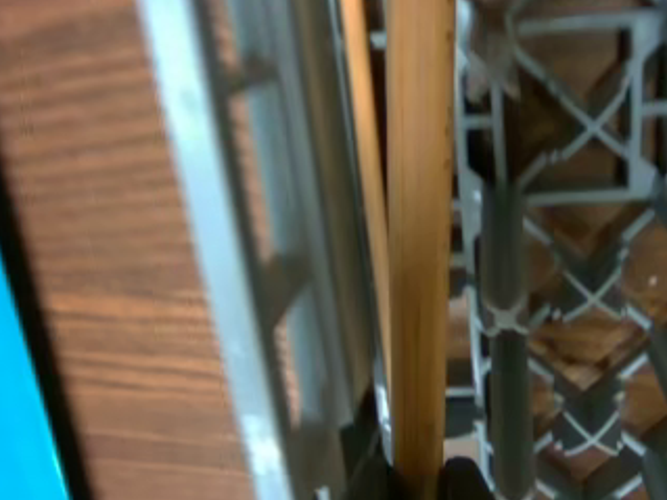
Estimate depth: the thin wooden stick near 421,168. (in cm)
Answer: about 7.8 centimetres
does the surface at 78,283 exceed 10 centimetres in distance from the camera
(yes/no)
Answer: yes
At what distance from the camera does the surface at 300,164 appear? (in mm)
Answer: about 171 millimetres
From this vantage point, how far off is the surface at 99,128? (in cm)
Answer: about 24.9 centimetres
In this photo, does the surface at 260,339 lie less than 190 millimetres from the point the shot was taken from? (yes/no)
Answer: yes
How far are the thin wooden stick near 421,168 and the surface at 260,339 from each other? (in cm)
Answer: about 8.0 centimetres
